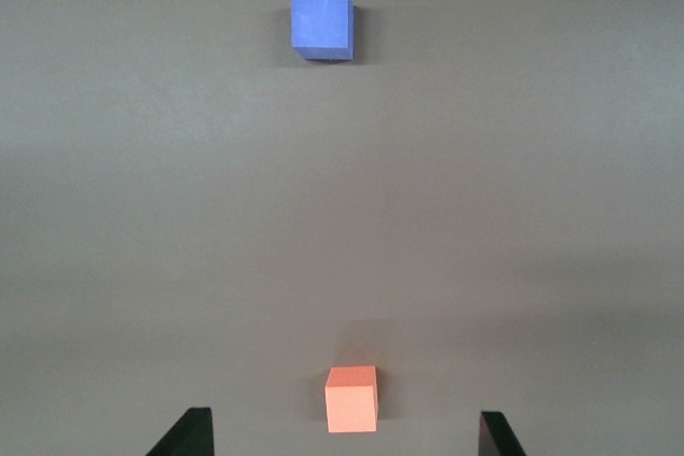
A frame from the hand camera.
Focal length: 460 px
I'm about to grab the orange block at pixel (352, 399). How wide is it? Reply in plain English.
That'd be about 6.6 cm.
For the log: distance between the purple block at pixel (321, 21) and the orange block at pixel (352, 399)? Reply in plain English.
I get 43.6 cm.
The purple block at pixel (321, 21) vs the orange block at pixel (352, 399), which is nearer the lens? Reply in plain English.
Closer: the purple block
